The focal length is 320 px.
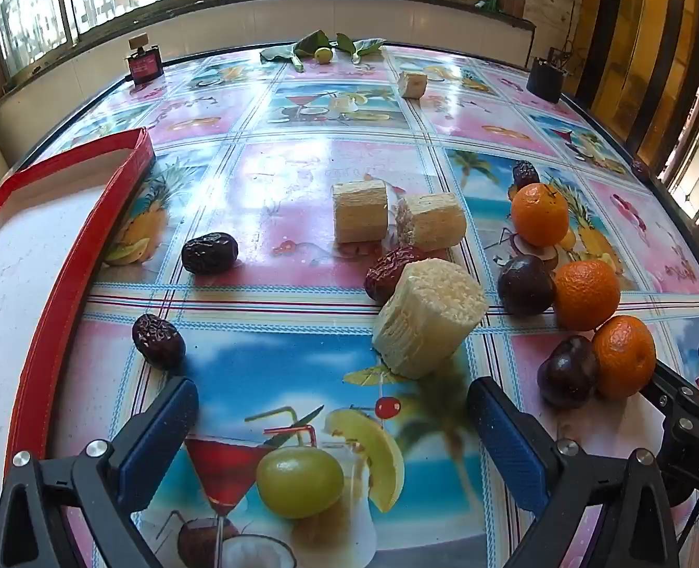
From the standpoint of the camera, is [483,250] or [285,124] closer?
[483,250]

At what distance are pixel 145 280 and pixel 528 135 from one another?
0.332 m

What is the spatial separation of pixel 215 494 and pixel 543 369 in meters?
0.128

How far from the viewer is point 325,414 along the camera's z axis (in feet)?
0.345

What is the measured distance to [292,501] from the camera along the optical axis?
0.073 metres

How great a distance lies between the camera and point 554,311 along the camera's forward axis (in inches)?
5.10

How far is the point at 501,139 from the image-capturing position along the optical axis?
9.38 inches

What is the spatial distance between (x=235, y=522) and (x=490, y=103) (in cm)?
40.8

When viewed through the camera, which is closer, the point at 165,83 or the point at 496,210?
the point at 496,210

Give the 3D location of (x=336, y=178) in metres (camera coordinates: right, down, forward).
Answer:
(-0.007, -0.063, 0.185)

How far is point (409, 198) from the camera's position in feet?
0.453

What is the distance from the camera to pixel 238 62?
37.5 cm

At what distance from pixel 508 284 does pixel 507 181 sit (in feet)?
0.354

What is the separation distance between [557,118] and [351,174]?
32.9 cm

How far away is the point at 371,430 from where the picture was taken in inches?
4.05

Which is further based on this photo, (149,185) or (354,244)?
(149,185)

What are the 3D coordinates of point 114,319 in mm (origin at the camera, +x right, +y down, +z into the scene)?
(-110, 17, 121)

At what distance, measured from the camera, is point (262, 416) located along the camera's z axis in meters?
0.103

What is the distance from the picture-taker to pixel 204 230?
155 mm

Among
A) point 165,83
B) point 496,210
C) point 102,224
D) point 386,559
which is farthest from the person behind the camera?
point 165,83

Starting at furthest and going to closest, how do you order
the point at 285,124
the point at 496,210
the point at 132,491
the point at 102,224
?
the point at 285,124 > the point at 496,210 > the point at 102,224 > the point at 132,491

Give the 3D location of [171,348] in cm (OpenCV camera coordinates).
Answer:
(-6.5, 2.4, 10.4)

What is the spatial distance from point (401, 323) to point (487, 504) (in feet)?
0.243
